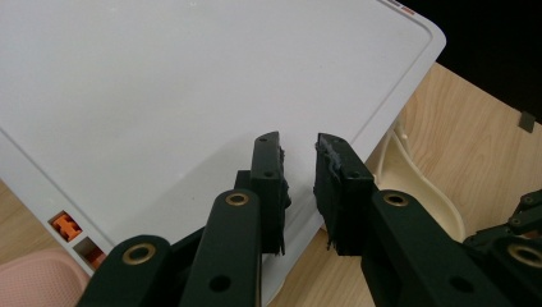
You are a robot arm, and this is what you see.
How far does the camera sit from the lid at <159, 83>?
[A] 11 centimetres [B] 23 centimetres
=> [A]
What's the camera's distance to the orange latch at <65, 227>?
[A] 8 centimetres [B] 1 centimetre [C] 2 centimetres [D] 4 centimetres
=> [A]
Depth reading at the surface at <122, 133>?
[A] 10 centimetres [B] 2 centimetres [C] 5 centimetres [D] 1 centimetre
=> [A]
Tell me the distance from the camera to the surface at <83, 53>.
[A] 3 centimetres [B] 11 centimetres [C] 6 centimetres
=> [B]
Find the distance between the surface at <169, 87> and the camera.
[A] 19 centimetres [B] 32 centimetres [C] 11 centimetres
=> [C]
